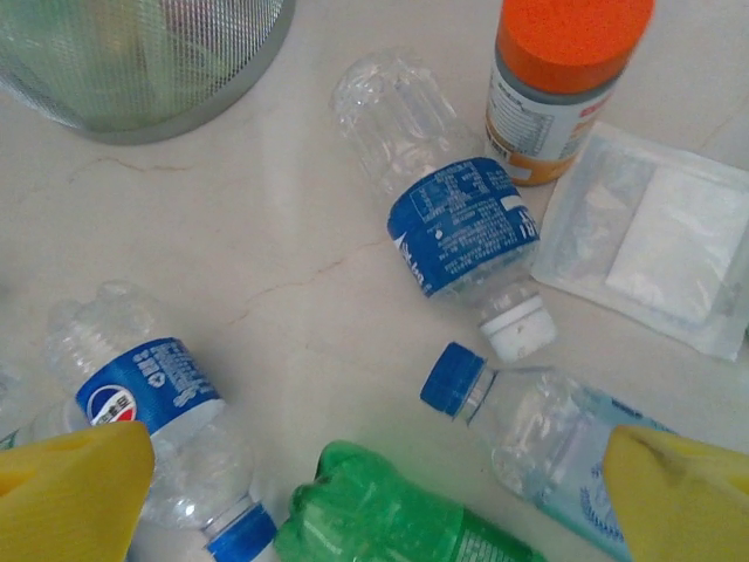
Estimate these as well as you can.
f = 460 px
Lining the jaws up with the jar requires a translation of 6.9 cm right and 6.0 cm up.
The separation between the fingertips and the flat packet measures 21.4 cm.
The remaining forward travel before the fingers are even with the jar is 11.8 cm.
